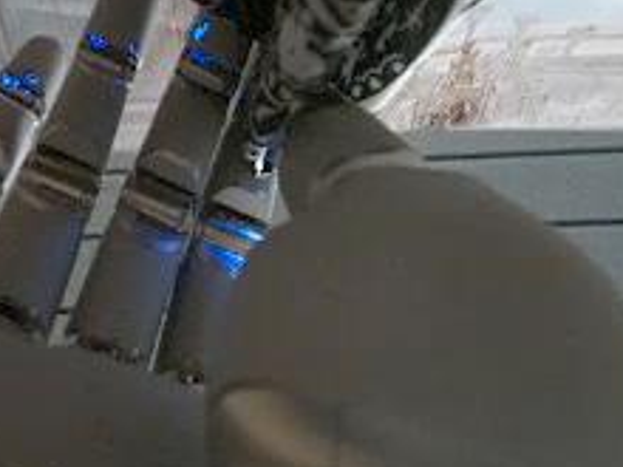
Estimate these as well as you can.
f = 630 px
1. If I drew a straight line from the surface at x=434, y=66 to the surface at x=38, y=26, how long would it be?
Somewhere around 18.2 inches.
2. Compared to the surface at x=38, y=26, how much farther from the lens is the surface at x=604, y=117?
I'd say 6.8 inches.
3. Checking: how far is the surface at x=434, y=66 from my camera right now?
30.0 inches from the camera.
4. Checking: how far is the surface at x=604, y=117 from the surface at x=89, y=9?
~24.7 inches
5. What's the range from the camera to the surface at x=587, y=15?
27.8 inches or so.
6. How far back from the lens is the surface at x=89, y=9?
Maybe 25.9 inches.
